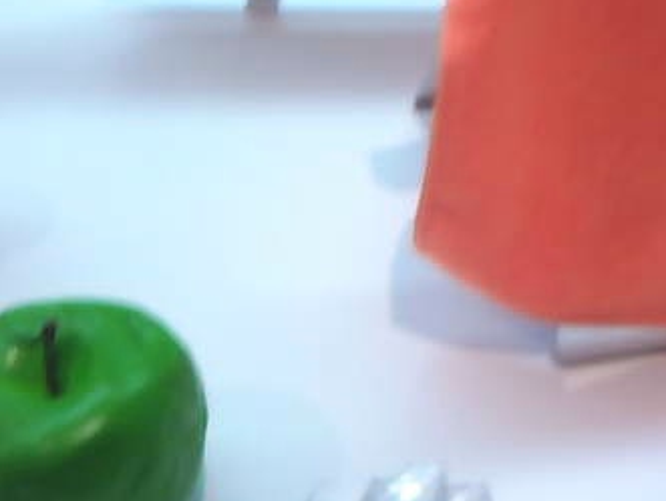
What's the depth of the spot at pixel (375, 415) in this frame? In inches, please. About 13.7 inches.
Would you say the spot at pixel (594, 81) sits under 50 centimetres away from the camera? Yep.
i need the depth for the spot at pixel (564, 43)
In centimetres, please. About 31.1 centimetres.
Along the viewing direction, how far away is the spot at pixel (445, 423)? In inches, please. About 13.6 inches.
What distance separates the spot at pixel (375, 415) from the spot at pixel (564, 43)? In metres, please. About 0.154 metres.
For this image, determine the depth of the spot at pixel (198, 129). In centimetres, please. About 50.9 centimetres.
